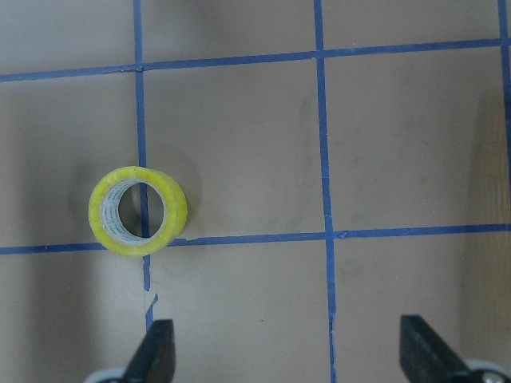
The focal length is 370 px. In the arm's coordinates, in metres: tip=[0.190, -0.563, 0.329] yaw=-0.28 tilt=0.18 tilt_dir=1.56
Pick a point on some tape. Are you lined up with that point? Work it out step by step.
Tape: at (107, 227)
Going straight down, the gripper lands at: (281, 252)
Offset right in the picture: about -0.211 m
Offset up in the picture: about 0.038 m
Picture right, in the arm's axes = (cos(yaw), sin(yaw)) = (cos(-0.28), sin(-0.28)) = (0.961, -0.276)
Picture up, in the arm's axes = (-sin(yaw), cos(yaw)) = (0.276, 0.961)
Move = offset right * picture right + offset up * picture up = -0.211 * (0.961, -0.276) + 0.038 * (0.276, 0.961) = (-0.192, 0.095) m
Target = tip + move = (0.190, -0.563) + (-0.192, 0.095) = (-0.002, -0.468) m
Distance to move = sqrt((-0.192)^2 + 0.095^2) = 0.214 m
Lined up (within 0.02 m)? 0.214 >= 0.02, so no
